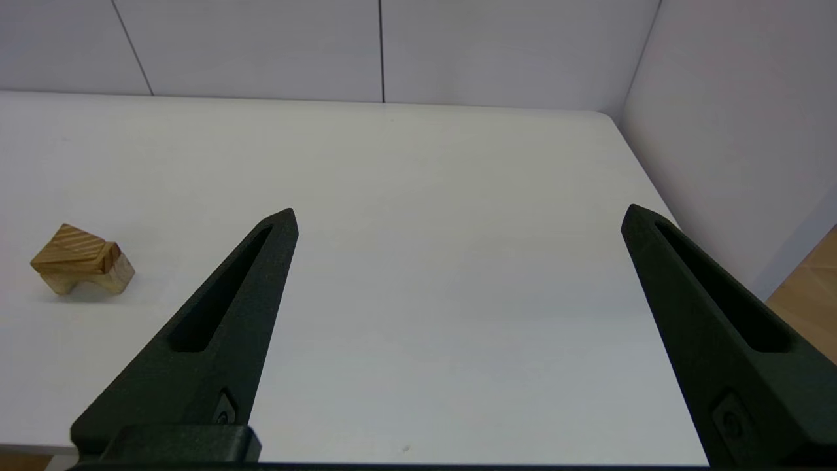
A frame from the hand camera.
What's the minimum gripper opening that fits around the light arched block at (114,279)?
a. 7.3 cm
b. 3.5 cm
a.
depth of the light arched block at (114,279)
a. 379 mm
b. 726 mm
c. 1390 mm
a.
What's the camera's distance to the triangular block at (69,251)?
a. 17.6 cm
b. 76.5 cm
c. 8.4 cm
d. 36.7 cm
d.
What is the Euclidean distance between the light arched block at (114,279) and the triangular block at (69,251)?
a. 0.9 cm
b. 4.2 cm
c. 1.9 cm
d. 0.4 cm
b.
